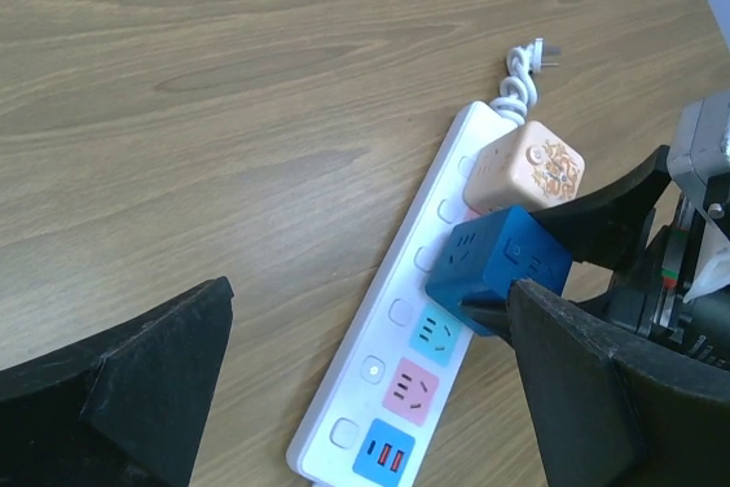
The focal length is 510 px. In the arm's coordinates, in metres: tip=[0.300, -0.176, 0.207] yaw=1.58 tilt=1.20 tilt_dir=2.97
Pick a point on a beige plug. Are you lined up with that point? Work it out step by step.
Beige plug: pixel (528, 167)
Going straight down, the gripper lands at: (248, 333)
Offset right in the picture ≈ 0.159 m
Offset up in the picture ≈ 0.106 m
Picture right, in the arm's axes = (cos(yaw), sin(yaw)) = (cos(1.58), sin(1.58)) = (-0.009, 1.000)
Picture up, in the arm's axes = (-sin(yaw), cos(yaw)) = (-1.000, -0.009)
Move = offset right · picture right + offset up · picture up = 0.159 · (-0.009, 1.000) + 0.106 · (-1.000, -0.009) = (-0.107, 0.158) m
Target = tip + move = (0.300, -0.176) + (-0.107, 0.158) = (0.193, -0.018) m
Length of the move = √((-0.107)² + 0.158²) = 0.191 m
Lined up (within 0.02 m)? 0.191 ≥ 0.02, so no
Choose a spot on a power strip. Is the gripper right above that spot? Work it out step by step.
Power strip: pixel (361, 442)
Going straight down, the gripper lands at: (248, 333)
Offset right in the picture ≈ 0.068 m
Offset up in the picture ≈ -0.067 m
Picture right, in the arm's axes = (cos(yaw), sin(yaw)) = (cos(1.58), sin(1.58)) = (-0.009, 1.000)
Picture up, in the arm's axes = (-sin(yaw), cos(yaw)) = (-1.000, -0.009)
Move = offset right · picture right + offset up · picture up = 0.068 · (-0.009, 1.000) + (-0.067) · (-1.000, -0.009) = (0.066, 0.069) m
Target = tip + move = (0.300, -0.176) + (0.066, 0.069) = (0.366, -0.107) m
Length of the move = √(0.066² + 0.069²) = 0.095 m
Lined up (within 0.02 m)? 0.095 ≥ 0.02, so no
